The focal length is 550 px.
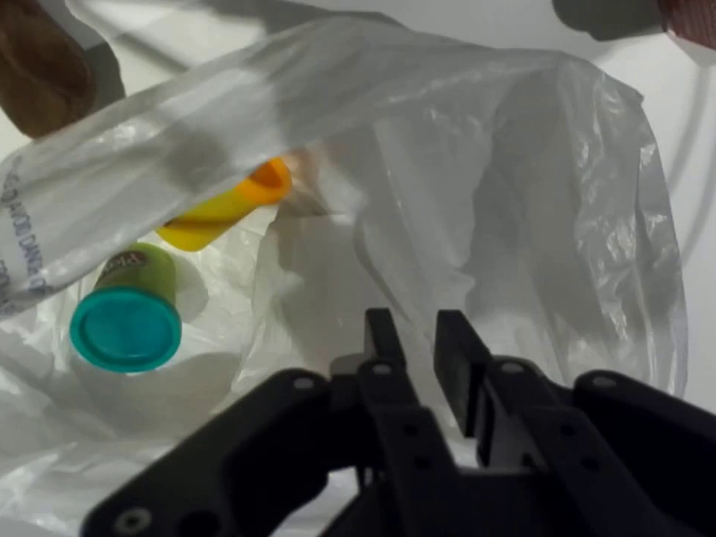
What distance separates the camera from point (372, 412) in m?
0.103

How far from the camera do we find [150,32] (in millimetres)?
230

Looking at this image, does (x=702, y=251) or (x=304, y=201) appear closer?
(x=304, y=201)

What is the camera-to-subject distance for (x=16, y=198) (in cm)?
17.7

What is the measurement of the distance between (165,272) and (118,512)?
0.207 metres

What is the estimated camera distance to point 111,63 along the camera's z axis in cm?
23.4

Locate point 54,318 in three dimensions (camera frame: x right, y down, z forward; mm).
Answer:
(-170, 28, 294)

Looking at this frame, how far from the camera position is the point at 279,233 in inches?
11.18

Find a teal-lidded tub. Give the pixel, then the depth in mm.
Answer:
(127, 317), 252 mm

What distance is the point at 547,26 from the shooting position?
10.32 inches

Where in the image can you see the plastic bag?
(546, 186)

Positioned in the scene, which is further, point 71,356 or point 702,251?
point 702,251

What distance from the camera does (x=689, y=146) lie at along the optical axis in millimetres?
317

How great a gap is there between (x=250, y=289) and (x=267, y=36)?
133mm

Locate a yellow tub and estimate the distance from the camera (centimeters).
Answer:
(206, 221), 25.1 centimeters

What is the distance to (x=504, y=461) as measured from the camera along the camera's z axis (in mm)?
117

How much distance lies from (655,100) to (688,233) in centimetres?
10.2

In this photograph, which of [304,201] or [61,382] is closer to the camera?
[304,201]

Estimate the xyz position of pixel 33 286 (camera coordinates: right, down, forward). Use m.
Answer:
(-0.107, 0.006, 0.174)

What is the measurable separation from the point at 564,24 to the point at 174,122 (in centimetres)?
18.7
